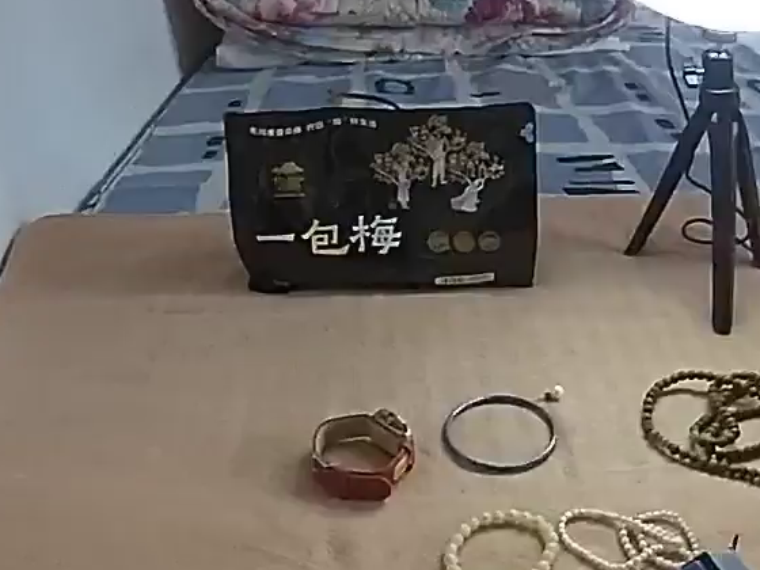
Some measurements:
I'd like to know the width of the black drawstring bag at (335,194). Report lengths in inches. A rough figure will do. 6 inches
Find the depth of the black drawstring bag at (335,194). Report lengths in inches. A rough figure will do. 25 inches
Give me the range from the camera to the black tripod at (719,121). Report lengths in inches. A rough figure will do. 22 inches
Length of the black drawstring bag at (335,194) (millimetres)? 239 millimetres
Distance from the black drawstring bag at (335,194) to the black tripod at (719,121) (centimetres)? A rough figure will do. 30 centimetres
